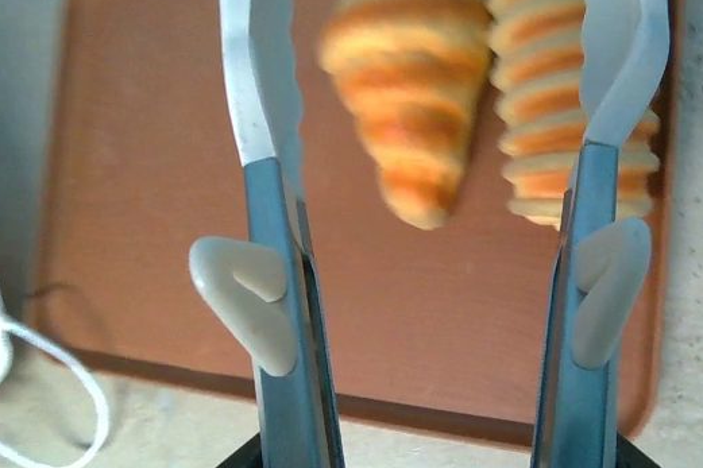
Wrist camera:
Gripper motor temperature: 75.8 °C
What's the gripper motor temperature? 75.8 °C
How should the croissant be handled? Close the jaws gently around its sides so it isn't crushed.
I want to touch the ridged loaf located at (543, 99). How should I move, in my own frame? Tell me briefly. It's 42 mm to the right, 37 mm up and 147 mm forward.
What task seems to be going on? The gripper seems to be reaching with tongs to pick up bread or pastries from a tray.
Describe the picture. Two open tong-like jaws reach over a brown tray holding a croissant-shaped pastry and a ridged, striped loaf, with a white cord at the lower left.
